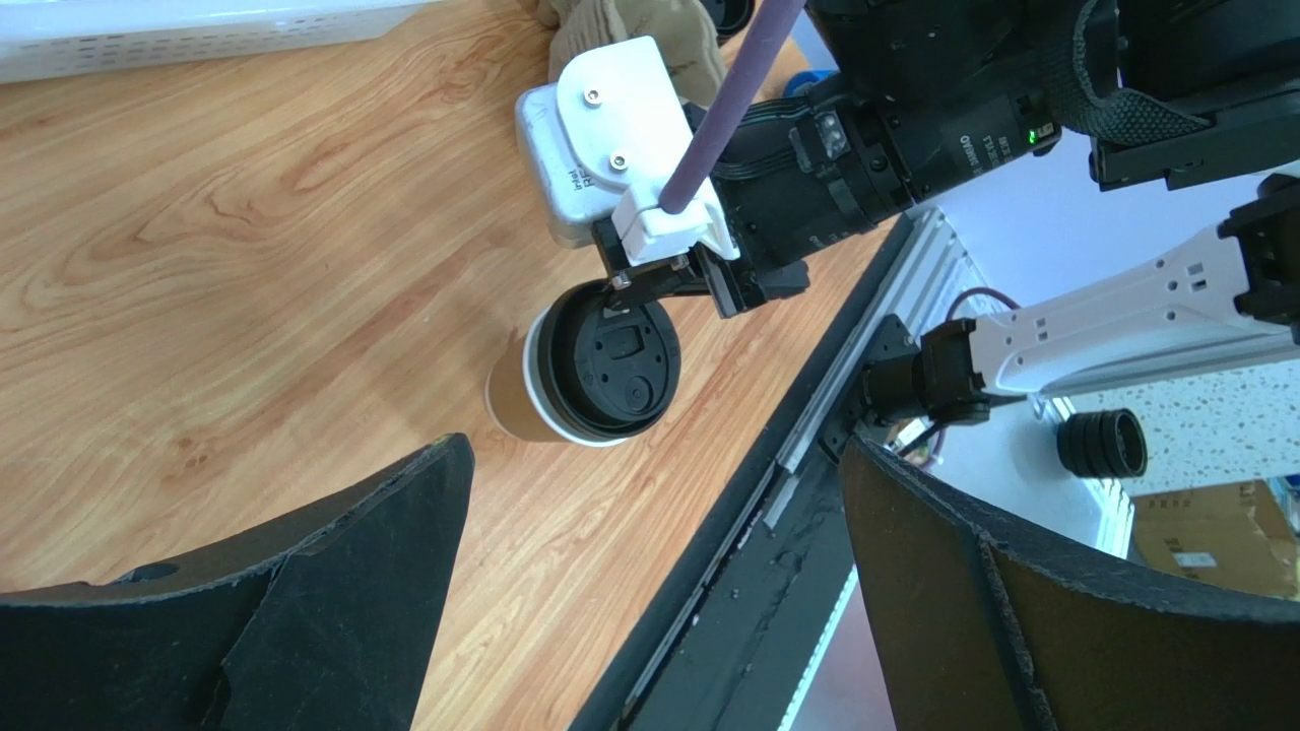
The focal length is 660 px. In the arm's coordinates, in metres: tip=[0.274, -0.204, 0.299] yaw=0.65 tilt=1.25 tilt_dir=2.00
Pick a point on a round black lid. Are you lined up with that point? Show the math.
Round black lid: pixel (606, 351)
Where the gripper would land if lowered vertically: (377, 525)
Error right in the picture ≈ 0.077 m
Error up in the picture ≈ 0.086 m
Picture right, in the arm's axes = (cos(yaw), sin(yaw)) = (cos(0.65), sin(0.65)) = (0.796, 0.605)
Picture up, in the arm's axes = (-sin(yaw), cos(yaw)) = (-0.605, 0.796)
Move = error right * picture right + error up * picture up = 0.077 * (0.796, 0.605) + 0.086 * (-0.605, 0.796) = (0.009, 0.115) m
Target = tip + move = (0.274, -0.204) + (0.009, 0.115) = (0.283, -0.089) m
Distance to move = sqrt(0.009^2 + 0.115^2) = 0.115 m
Lined up (within 0.02 m)? 0.115 >= 0.02, so no
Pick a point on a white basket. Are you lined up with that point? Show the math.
White basket: pixel (65, 37)
Where the gripper would land if lowered vertically: (377, 525)
Error right in the picture ≈ -0.162 m
Error up in the picture ≈ 0.171 m
Picture right, in the arm's axes = (cos(yaw), sin(yaw)) = (cos(0.65), sin(0.65)) = (0.796, 0.605)
Picture up, in the arm's axes = (-sin(yaw), cos(yaw)) = (-0.605, 0.796)
Move = error right * picture right + error up * picture up = -0.162 * (0.796, 0.605) + 0.171 * (-0.605, 0.796) = (-0.232, 0.038) m
Target = tip + move = (0.274, -0.204) + (-0.232, 0.038) = (0.042, -0.166) m
Distance to move = sqrt((-0.232)^2 + 0.038^2) = 0.235 m
Lined up (within 0.02 m)? 0.235 >= 0.02, so no
